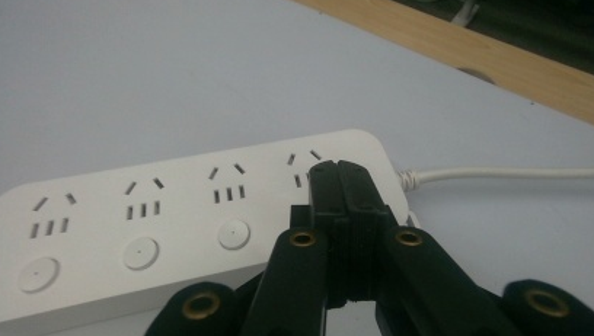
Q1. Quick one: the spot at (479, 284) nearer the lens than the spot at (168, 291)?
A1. no

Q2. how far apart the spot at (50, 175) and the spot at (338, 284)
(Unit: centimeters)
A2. Somewhere around 20.8 cm.

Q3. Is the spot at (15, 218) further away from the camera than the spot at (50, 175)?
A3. no

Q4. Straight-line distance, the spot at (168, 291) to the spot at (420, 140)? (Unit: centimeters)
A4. Close to 18.2 cm.

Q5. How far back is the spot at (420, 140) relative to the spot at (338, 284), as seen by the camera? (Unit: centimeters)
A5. 14.4 cm, approximately.

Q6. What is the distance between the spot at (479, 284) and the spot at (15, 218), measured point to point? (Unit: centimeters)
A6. Somewhere around 23.7 cm.

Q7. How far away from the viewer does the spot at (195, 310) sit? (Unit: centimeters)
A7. Estimated at 5.7 cm.

